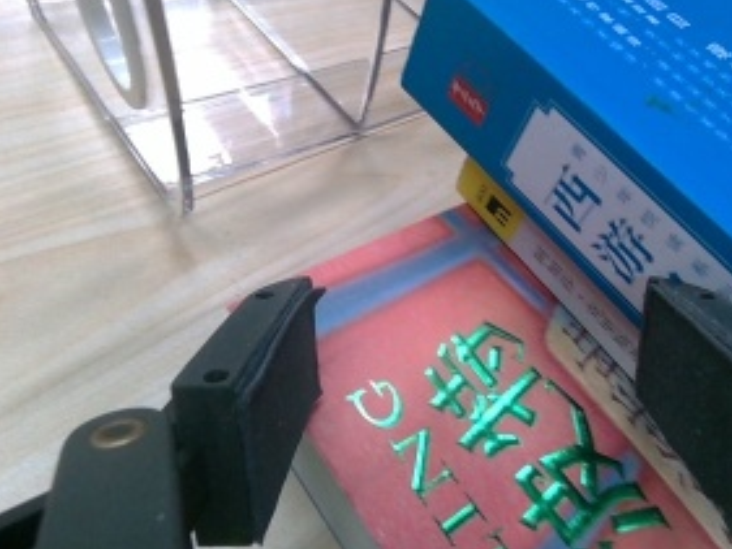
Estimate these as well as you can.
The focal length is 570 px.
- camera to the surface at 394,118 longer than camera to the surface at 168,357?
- Yep.
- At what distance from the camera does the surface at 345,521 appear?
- 100 mm.
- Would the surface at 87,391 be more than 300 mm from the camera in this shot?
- Nope.
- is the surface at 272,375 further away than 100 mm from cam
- Nope.
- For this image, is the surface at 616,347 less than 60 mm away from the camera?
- Nope.
